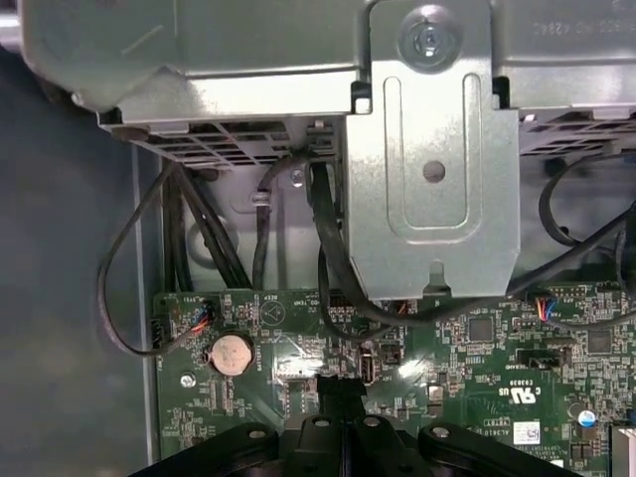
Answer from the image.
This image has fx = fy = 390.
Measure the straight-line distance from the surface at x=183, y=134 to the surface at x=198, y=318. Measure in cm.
8.5 centimeters
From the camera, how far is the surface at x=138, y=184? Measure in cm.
18.9 centimeters
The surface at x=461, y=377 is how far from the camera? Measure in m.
0.196 meters
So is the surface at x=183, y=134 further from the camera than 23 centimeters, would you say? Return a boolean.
false
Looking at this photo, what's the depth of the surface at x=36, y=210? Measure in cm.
12.4 centimeters
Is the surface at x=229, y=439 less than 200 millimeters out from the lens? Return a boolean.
true
